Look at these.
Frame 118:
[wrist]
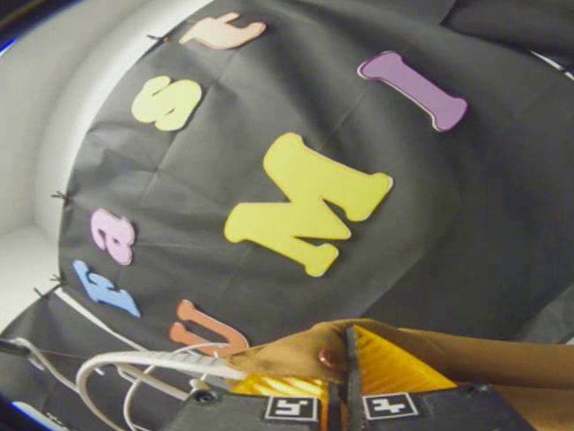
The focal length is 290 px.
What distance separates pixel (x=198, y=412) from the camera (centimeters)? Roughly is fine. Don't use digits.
Seven centimetres.
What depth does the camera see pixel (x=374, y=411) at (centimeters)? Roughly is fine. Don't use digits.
Six centimetres.
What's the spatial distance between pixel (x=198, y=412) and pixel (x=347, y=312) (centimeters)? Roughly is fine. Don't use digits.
Ninety-one centimetres.
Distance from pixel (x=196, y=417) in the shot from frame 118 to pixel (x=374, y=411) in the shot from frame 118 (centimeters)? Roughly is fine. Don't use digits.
Five centimetres.
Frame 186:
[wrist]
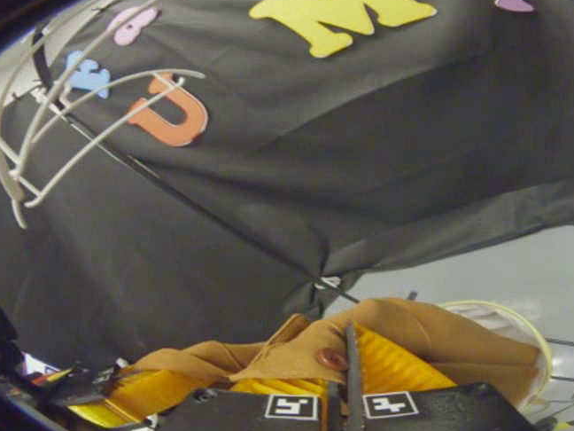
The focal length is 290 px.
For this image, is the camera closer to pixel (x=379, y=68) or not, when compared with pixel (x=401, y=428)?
No.
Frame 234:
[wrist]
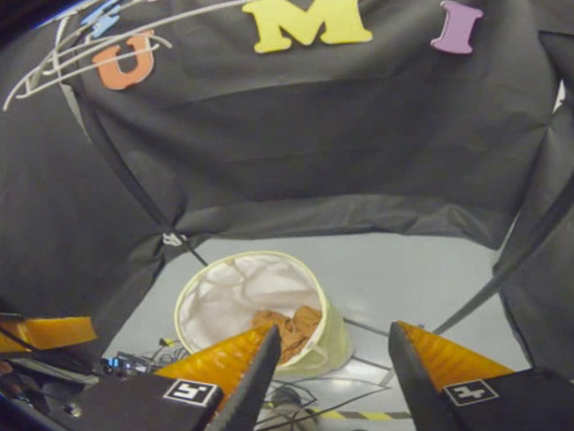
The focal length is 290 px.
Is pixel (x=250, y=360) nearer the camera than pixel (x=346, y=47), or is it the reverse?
Pixel (x=250, y=360).
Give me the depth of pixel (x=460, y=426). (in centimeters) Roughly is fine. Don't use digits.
Five centimetres.
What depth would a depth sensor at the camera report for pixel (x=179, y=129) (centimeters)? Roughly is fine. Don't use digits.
One hundred six centimetres.
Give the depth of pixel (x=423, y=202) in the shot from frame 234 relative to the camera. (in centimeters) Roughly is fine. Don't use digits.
One hundred twenty-three centimetres.
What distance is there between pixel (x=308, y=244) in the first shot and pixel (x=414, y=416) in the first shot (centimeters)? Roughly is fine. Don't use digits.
Seventy-seven centimetres.
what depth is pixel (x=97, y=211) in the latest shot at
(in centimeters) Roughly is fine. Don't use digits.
One hundred eight centimetres.
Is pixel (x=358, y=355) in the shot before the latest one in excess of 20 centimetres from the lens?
No.
